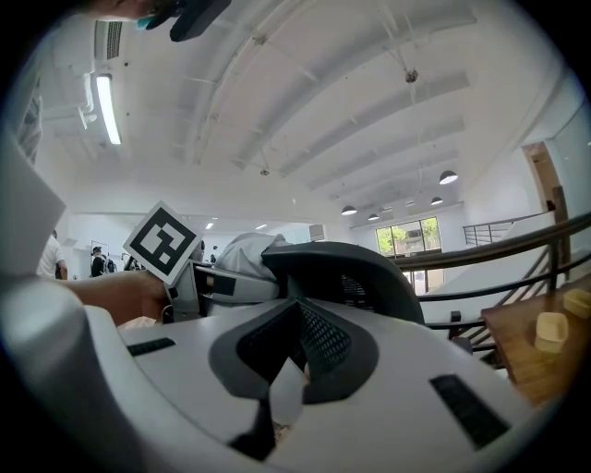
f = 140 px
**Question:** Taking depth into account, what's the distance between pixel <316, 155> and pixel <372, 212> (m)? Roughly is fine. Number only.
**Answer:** 4.9

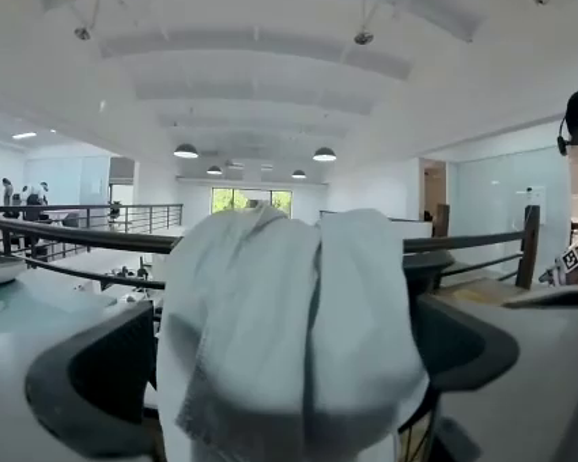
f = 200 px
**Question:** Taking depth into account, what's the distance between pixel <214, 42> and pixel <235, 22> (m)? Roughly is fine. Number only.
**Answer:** 0.6

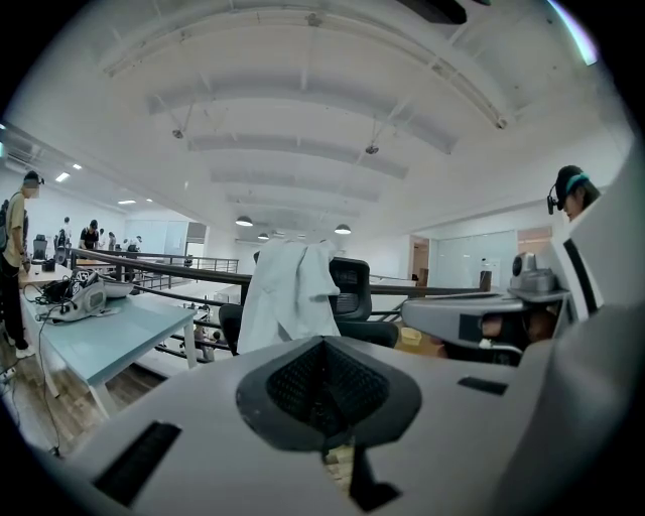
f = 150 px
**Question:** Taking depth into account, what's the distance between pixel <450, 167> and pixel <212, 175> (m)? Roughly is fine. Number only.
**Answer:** 6.8

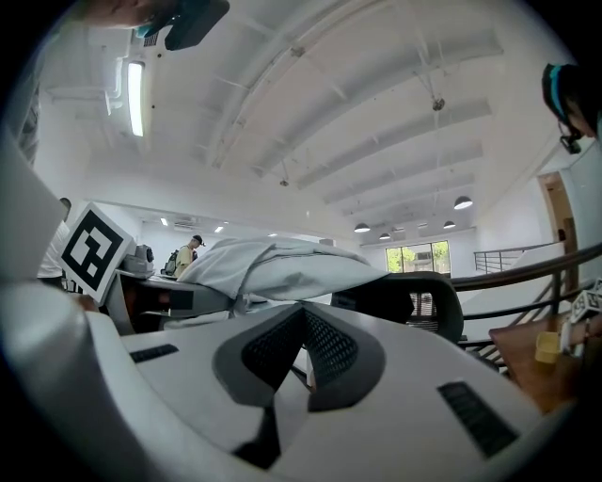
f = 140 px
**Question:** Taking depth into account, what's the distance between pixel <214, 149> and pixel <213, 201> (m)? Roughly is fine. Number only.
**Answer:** 1.4

